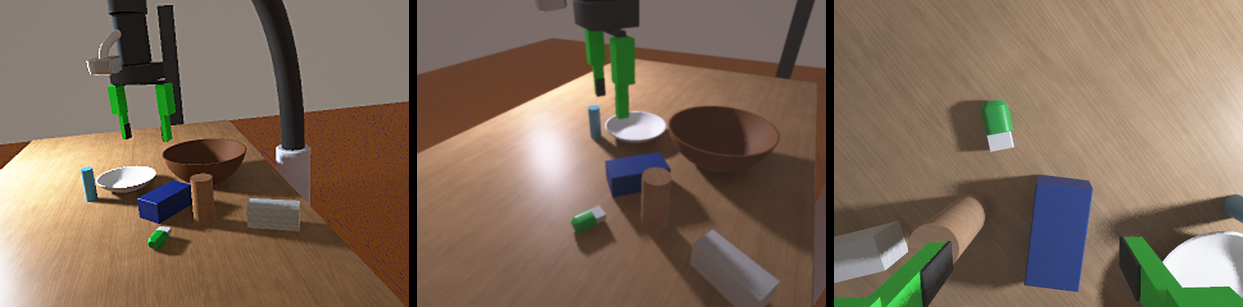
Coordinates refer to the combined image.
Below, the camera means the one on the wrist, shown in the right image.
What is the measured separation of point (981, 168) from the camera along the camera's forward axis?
11.39 inches

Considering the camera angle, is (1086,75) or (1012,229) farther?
(1012,229)

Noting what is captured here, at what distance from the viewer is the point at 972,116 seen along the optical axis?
284 mm

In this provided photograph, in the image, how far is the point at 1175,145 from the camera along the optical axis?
269mm

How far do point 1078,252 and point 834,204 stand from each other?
0.878 ft

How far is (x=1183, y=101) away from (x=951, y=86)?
23.7cm

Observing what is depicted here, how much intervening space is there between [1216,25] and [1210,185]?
6.38 inches

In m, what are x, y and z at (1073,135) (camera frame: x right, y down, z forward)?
(0.037, -0.019, 0.277)

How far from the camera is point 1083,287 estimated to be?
294 mm

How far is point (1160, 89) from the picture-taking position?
0.265 m

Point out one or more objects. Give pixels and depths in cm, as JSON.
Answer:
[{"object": "cylinder", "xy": [953, 225], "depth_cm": 21.3}, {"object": "block", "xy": [1059, 233], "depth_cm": 24.6}, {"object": "bowl", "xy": [1233, 269], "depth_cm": 27.4}, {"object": "plug", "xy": [998, 124], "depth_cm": 26.3}]

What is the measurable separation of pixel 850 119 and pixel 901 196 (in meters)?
0.094

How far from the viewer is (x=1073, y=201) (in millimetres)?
242

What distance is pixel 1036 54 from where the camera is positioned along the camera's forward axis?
272 mm

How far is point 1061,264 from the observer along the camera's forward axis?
249mm

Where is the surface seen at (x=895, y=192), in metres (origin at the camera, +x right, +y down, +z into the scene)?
(-0.153, 0.042, 0.300)
